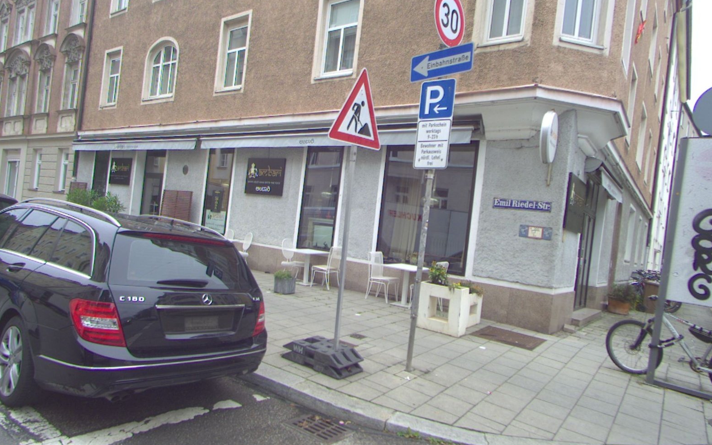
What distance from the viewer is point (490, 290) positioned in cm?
807

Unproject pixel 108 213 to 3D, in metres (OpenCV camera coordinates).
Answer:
(-7.20, -0.25, 13.05)

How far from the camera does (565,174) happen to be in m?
7.53

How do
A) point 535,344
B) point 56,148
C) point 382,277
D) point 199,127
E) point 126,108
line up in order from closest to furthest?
point 535,344 → point 382,277 → point 199,127 → point 126,108 → point 56,148

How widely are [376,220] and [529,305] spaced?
349 cm

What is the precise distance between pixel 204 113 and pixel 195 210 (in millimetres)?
2760

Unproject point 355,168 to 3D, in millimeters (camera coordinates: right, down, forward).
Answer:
(-23, -1155, 10019)

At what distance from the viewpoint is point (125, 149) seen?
1542cm

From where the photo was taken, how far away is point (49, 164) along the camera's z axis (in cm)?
1951

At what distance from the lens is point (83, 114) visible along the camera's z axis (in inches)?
709

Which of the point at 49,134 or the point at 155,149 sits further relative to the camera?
the point at 49,134

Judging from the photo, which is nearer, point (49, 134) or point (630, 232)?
point (630, 232)

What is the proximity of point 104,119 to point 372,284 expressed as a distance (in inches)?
538

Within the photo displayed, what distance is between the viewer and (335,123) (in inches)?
168

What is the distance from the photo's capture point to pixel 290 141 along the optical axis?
35.5ft

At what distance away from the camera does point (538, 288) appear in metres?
7.63

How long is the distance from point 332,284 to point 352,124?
5.99 metres

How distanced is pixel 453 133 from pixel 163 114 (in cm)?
1252

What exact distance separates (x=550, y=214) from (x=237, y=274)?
228 inches

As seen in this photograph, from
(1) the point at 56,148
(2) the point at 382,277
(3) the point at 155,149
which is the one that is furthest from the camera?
(1) the point at 56,148

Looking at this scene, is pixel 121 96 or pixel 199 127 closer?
pixel 199 127

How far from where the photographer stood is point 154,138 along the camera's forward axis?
14.9 m

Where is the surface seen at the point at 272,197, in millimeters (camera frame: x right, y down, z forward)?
(-2141, -617, 11488)
